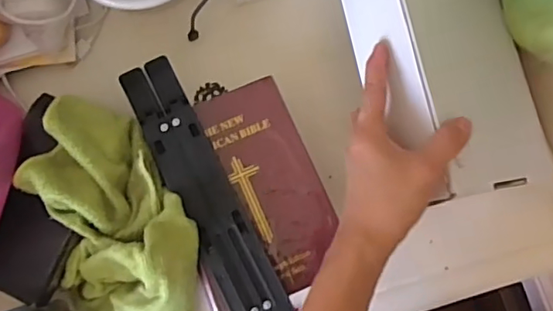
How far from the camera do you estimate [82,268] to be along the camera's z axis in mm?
430

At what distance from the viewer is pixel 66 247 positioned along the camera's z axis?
0.426 metres

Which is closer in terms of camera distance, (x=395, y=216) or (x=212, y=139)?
(x=395, y=216)

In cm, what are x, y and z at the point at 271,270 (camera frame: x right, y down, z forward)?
(-0.5, 8.8, 43.7)

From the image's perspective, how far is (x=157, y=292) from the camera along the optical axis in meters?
0.416

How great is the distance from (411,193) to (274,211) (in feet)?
0.388

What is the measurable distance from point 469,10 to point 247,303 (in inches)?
11.76

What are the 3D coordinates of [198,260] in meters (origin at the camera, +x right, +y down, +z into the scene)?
(-0.061, 0.080, 0.432)

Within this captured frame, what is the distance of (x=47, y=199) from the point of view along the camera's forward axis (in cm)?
40.9

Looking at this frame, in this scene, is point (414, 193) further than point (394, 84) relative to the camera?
No

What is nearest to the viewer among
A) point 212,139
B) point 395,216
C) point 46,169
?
point 395,216

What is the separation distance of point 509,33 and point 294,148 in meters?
0.208

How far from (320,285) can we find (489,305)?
31.10 inches

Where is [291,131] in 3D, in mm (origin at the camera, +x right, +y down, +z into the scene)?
(12, -21, 464)

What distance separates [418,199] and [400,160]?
0.028 metres

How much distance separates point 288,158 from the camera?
1.510 ft

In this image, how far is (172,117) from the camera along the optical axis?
0.443 m

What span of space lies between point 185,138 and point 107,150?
0.063m

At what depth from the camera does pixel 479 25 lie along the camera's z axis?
464 millimetres

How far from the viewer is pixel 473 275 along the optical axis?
0.511 metres

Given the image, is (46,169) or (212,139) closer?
(46,169)

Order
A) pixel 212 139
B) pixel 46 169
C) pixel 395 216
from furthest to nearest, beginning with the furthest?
pixel 212 139, pixel 46 169, pixel 395 216

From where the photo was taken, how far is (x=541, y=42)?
1.467 feet
